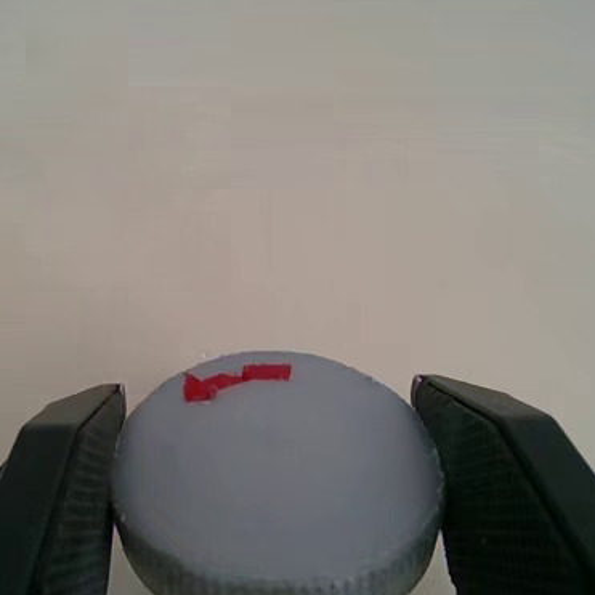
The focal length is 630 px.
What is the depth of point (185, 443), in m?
0.09
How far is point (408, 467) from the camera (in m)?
0.08
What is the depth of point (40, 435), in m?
0.07
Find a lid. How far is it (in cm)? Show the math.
Pixel: (275, 485)
Endpoints: (113, 494), (443, 494)
Span in the image = 443 − 113 = 330 px
Physical span ≈ 4.3 cm
Depth = focal length × physical span / span in the image = 630 × 4.3 / 330 = 8.2 cm
